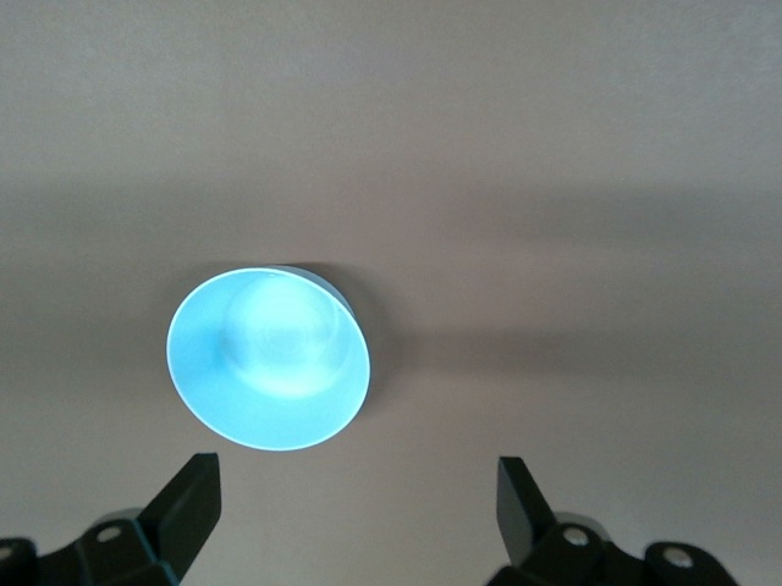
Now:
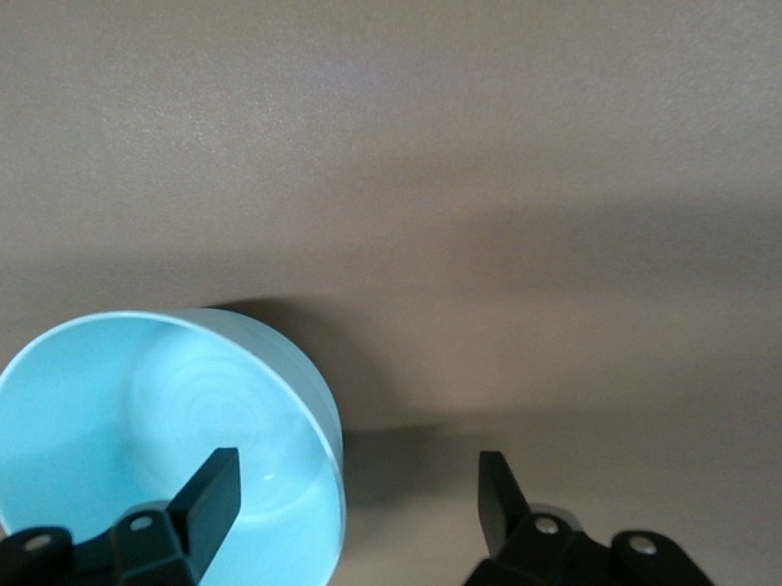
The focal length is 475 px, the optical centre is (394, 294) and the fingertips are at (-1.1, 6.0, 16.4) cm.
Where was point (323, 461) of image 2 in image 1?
[345, 358]
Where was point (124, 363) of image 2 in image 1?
[230, 294]
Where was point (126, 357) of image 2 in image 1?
[233, 290]
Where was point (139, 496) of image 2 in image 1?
[227, 373]
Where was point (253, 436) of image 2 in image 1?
[305, 341]
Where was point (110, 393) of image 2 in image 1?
[219, 311]
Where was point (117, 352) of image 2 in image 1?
[232, 287]
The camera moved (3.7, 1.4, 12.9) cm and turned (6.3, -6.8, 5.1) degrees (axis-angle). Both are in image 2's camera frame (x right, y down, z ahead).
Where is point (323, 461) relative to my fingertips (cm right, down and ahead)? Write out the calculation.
Match in image 1: (345, 358)
Lens distortion: small
Without the rotation = (345, 358) rotated by (-6.3, 6.8, -5.1) degrees = (409, 413)
Shift in x = 409 - 323 = 86 px
Pixels from centre = 409 - 394 = 15 px
Depth = (focal length * move right - pixels from centre * move ahead) / shift = (475 * 3.7 - 15 * 12.9) / 86 = (1757.5 - 193.5) / 86 = 1564 / 86 = 18.2 cm
Right of the camera = (x - centre x) * depth / focal length = (323 - 394) * 18.2 / 475 = -2.7 cm
Down from the camera = (y - centre y) * depth / focal length = (461 - 294) * 18.2 / 475 = 6.4 cm
From the fingertips = (right, down, depth) - fingertips = (-2.7, 6.4, 18.2) - (-1.1, 6.0, 16.4) = (-1.6, 0.4, 1.8) cm
If I closed now, would that point be between the fingertips? no
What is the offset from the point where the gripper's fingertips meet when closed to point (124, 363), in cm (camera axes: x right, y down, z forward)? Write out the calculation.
Match in image 1: (230, 294)
Lens distortion: small
Without the rotation = (230, 294) rotated by (-6.3, 6.8, -5.1) degrees = (293, 357)
Shift in x = 293 - 124 = 169 px
Pixels from centre = 293 - 394 = -101 px
Depth = (focal length * move right - pixels from centre * move ahead) / shift = (475 * 3.7 - (-101) * 12.9) / 169 = (1757.5 - (-1302.9)) / 169 = 3060.4 / 169 = 18.1 cm
Right of the camera = (x - centre x) * depth / focal length = (124 - 394) * 18.1 / 475 = -10.3 cm
Down from the camera = (y - centre y) * depth / focal length = (363 - 294) * 18.1 / 475 = 2.6 cm
From the fingertips = (right, down, depth) - fingertips = (-10.3, 2.6, 18.1) - (-1.1, 6.0, 16.4) = (-9.2, -3.4, 1.7) cm
If I closed now, would that point be between the fingertips? no
